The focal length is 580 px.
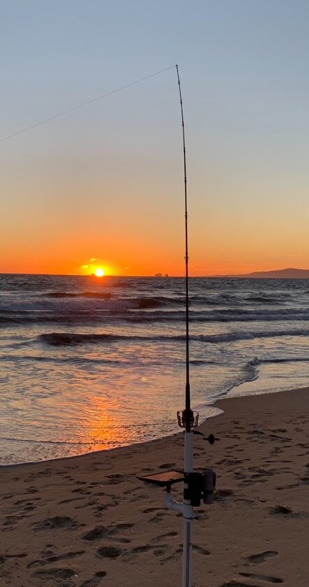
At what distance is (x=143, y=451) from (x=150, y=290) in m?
62.2

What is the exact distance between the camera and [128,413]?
370 inches

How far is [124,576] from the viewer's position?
3.74 m

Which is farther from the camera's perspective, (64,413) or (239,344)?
(239,344)

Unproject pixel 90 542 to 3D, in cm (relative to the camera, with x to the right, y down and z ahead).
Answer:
(-48, 187, 430)

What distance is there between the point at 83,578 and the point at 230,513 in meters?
1.51

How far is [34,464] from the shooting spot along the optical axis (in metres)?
6.63

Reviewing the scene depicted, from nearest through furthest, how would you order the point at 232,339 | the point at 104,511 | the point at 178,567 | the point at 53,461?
the point at 178,567 → the point at 104,511 → the point at 53,461 → the point at 232,339

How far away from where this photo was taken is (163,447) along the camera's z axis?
732 centimetres

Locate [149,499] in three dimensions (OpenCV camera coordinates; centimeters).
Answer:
(-4, 188, 525)

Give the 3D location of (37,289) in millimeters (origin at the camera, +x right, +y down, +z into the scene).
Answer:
(-12315, -413, 61212)

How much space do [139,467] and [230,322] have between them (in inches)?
996

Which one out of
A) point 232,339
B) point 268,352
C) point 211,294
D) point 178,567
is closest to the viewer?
point 178,567

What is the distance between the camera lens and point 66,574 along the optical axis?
12.5 feet

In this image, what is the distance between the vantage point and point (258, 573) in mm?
3756

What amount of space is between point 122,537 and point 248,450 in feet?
10.1

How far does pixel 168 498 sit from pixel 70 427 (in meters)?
5.44

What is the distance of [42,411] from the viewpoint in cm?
930

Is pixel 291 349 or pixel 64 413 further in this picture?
pixel 291 349

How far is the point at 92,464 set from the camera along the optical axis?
6583mm

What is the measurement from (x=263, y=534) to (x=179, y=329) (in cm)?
2220

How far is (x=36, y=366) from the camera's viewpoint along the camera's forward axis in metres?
14.3

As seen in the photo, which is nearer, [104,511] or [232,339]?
[104,511]
